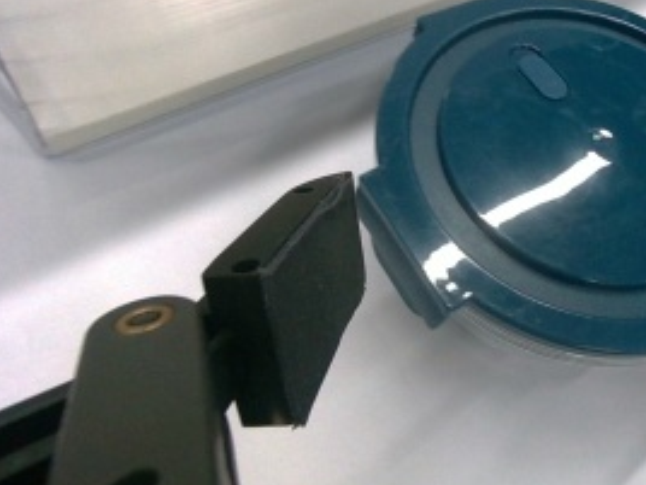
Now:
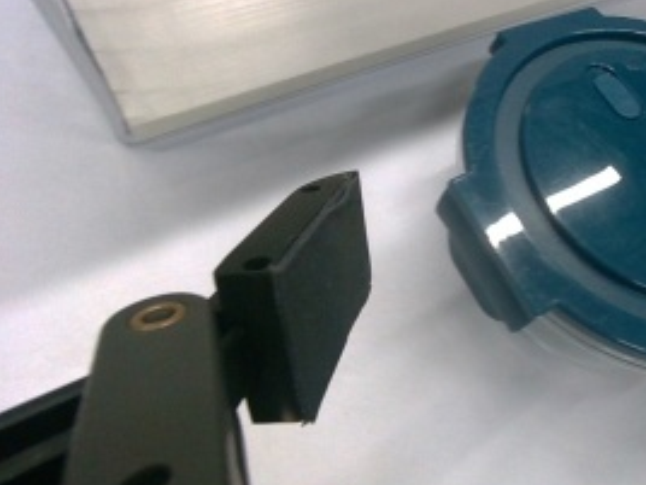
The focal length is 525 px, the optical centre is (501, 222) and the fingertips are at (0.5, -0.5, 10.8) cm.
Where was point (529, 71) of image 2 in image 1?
[450, 56]
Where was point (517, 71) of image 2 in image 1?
[436, 57]
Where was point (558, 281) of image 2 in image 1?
[472, 273]
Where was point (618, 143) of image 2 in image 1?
[542, 126]
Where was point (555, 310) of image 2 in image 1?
[470, 304]
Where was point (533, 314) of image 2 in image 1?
[447, 310]
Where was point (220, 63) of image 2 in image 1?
[141, 67]
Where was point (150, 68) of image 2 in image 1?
[66, 76]
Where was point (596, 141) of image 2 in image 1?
[518, 125]
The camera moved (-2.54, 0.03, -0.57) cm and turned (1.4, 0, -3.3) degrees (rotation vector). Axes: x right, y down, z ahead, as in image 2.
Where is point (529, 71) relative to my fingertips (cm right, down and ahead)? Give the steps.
Same point in image 1: (450, 56)
Lens distortion: small
With the camera's turn undone = (450, 56) rotated by (-1.4, 0, 3.3) degrees = (460, 67)
Parallax in x = 460 - 529 = -69 px
Pixels from centre = 460 - 501 = -41 px
Depth = (focal length · move right - pixels from centre · move ahead) / parallax = (525 · (-2.54) - (-41) · (-0.57)) / (-69) = (-1333.5 - 23.37) / (-69) = -1356.87 / (-69) = 19.7 cm
Right of the camera = (x - centre x) · depth / focal length = (529 - 501) · 19.7 / 525 = 1.1 cm
Down from the camera = (y - centre y) · depth / focal length = (71 - 222) · 19.7 / 525 = -5.7 cm
From the fingertips = (right, down, depth) - fingertips = (1.1, -5.7, 19.7) - (0.5, -0.5, 10.8) = (0.6, -5.2, 8.9) cm
Between the fingers? no
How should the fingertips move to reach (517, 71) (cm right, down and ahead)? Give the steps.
Same point in image 1: (436, 57)
Lens distortion: small
With the camera's turn undone = (436, 57) rotated by (-1.4, 0, 3.3) degrees = (446, 68)
Parallax in x = 446 - 517 = -71 px
Pixels from centre = 446 - 501 = -55 px
Depth = (focal length · move right - pixels from centre · move ahead) / parallax = (525 · (-2.54) - (-55) · (-0.57)) / (-71) = (-1333.5 - 31.35) / (-71) = -1364.85 / (-71) = 19.2 cm
Right of the camera = (x - centre x) · depth / focal length = (517 - 501) · 19.2 / 525 = 0.6 cm
Down from the camera = (y - centre y) · depth / focal length = (71 - 222) · 19.2 / 525 = -5.5 cm
From the fingertips = (right, down, depth) - fingertips = (0.6, -5.5, 19.2) - (0.5, -0.5, 10.8) = (0.1, -5.0, 8.4) cm
Between the fingers? no
